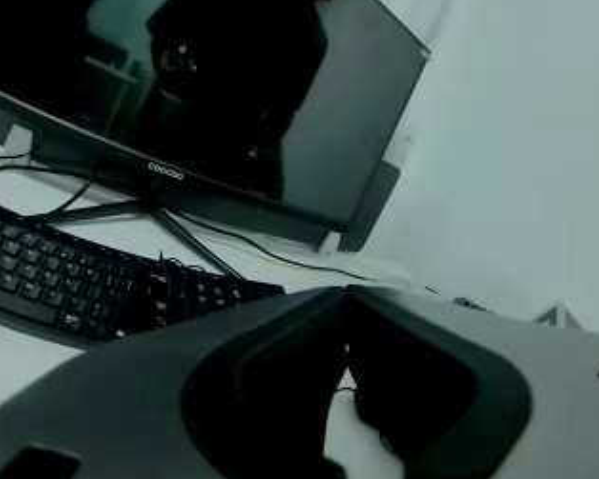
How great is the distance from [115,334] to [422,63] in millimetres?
553

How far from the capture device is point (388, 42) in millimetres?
362

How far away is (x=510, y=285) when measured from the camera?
0.682m

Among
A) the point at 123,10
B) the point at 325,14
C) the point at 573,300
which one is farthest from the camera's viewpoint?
the point at 573,300

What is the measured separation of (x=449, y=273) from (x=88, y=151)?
3.001 feet

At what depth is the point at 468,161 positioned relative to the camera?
0.795 meters

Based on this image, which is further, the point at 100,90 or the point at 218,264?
the point at 218,264

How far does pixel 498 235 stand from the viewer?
28.13 inches

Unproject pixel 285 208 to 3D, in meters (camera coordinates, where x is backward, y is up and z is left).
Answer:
(-0.438, 0.045, 0.022)

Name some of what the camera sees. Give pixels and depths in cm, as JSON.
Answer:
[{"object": "dark monitor", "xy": [178, 75], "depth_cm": 29.1}]

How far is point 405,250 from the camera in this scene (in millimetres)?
958

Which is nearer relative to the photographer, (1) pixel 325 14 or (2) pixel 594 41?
(1) pixel 325 14

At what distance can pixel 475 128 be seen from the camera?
772mm

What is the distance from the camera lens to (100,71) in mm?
256

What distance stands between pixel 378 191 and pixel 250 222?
30.1cm

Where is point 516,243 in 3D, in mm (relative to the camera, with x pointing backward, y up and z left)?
(-674, -43, -585)

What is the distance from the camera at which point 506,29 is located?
661 mm

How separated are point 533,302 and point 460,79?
2.552 ft
